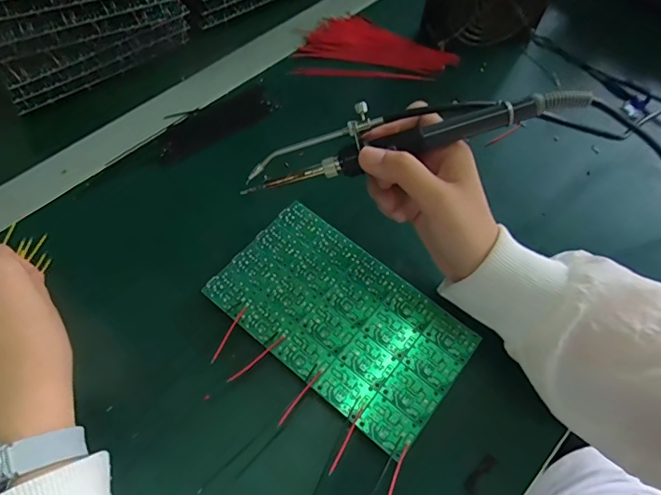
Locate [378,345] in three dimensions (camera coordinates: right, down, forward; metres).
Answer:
(0.033, 0.067, 0.310)

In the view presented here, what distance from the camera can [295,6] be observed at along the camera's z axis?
553mm

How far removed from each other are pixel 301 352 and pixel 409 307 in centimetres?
8.4

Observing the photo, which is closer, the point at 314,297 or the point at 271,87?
the point at 314,297

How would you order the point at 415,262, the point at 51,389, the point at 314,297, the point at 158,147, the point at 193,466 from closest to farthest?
the point at 51,389 → the point at 193,466 → the point at 314,297 → the point at 415,262 → the point at 158,147

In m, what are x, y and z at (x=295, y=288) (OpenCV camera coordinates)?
(-0.025, 0.030, 0.327)

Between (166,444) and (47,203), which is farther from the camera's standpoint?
(47,203)

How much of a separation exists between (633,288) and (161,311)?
1.036ft

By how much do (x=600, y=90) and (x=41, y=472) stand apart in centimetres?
56.8

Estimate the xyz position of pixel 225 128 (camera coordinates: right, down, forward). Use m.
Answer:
(-0.097, -0.111, 0.418)

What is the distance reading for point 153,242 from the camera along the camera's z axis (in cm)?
36.5

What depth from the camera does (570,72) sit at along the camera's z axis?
1.590 ft

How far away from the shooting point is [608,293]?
26.4 centimetres

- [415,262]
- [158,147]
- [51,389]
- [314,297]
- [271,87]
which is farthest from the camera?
[271,87]

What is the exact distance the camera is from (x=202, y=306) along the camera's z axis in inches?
13.56

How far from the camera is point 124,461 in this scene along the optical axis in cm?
26.6

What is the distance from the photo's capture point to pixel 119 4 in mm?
393

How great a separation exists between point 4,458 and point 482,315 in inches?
10.76

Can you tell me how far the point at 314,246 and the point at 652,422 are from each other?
0.247m

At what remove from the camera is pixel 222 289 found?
1.065ft

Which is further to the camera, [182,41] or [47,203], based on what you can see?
[182,41]

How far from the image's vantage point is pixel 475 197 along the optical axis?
0.271 metres

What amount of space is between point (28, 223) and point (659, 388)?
0.454 metres
